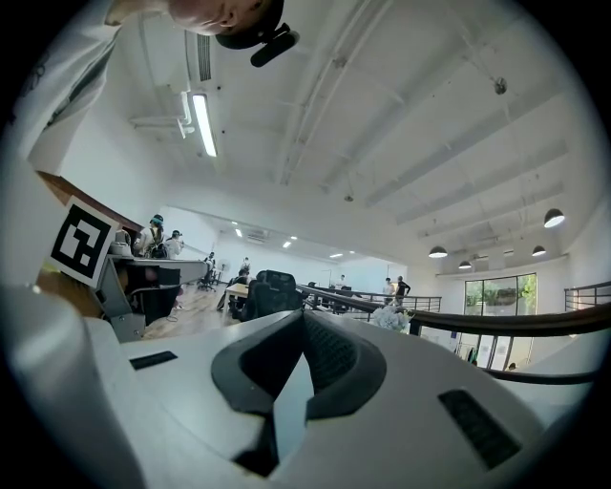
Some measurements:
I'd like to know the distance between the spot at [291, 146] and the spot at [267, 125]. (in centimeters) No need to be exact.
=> Approximately 59cm
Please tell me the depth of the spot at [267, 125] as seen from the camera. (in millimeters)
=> Approximately 2146mm
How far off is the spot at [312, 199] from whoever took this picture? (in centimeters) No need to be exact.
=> Approximately 395cm
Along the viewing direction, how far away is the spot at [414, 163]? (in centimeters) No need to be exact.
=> Approximately 243cm
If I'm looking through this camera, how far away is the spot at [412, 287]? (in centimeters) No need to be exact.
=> Approximately 452cm
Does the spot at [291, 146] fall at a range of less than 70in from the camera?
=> No
